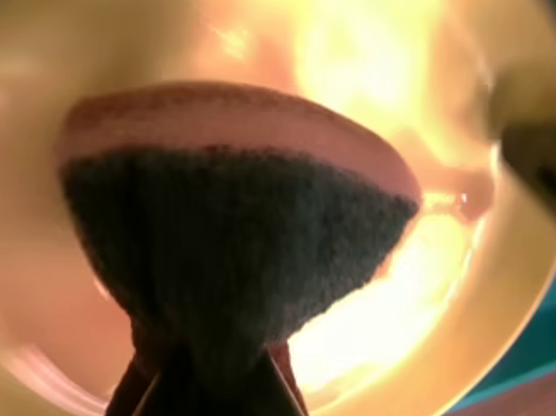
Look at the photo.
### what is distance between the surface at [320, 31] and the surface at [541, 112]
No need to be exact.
~6 centimetres

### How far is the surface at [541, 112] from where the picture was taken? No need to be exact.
Estimated at 15 centimetres.

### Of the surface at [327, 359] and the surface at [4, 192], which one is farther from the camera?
Probably the surface at [327, 359].

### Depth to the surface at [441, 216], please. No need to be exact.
17 centimetres or so.

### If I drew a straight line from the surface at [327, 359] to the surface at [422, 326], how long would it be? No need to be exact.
About 3 centimetres apart.

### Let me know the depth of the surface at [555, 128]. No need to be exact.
Around 14 centimetres.

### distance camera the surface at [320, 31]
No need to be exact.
About 14 centimetres from the camera.

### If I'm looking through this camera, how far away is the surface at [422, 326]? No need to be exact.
That's 19 centimetres.

